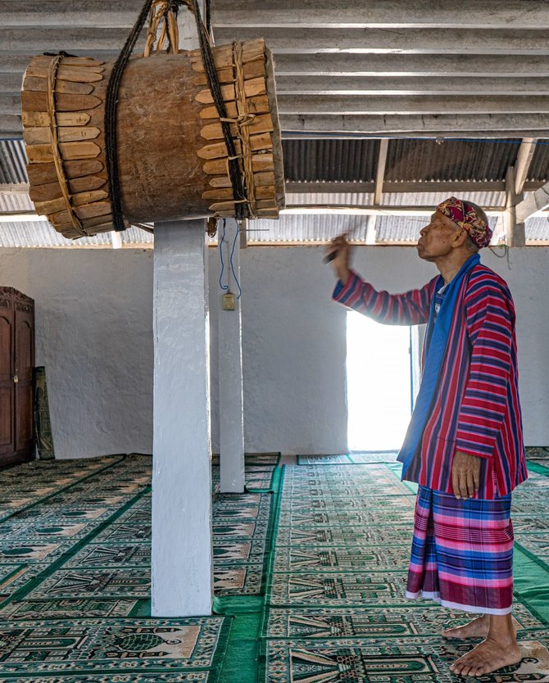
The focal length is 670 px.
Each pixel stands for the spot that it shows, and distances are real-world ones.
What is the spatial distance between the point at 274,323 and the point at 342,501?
359cm

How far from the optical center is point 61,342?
842 cm

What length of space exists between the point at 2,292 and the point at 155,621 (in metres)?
5.82

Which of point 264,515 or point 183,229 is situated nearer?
point 183,229

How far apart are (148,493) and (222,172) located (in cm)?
410

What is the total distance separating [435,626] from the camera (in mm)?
2527

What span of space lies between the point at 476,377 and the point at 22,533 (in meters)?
3.29

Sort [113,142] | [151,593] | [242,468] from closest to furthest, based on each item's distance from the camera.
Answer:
[113,142]
[151,593]
[242,468]

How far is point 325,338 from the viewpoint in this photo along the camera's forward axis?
844 cm

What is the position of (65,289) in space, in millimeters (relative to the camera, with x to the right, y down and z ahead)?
(-2630, -654, 8469)

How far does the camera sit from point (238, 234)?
5.69 metres

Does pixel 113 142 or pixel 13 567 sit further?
pixel 13 567

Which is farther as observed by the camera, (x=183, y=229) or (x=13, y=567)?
(x=13, y=567)

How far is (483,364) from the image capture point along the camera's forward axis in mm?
2125

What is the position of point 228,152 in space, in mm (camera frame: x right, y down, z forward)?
(-147, -599, 2137)

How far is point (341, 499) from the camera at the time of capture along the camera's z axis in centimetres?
529

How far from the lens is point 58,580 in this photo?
324 cm

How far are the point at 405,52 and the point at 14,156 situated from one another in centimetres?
525

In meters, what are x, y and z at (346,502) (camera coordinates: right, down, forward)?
(0.55, 1.24, 5.18)

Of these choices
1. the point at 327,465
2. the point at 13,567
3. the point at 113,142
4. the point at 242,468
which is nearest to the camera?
the point at 113,142

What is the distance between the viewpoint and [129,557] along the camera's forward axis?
12.0ft

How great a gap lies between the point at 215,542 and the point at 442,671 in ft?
6.77

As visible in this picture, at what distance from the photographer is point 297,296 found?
848cm
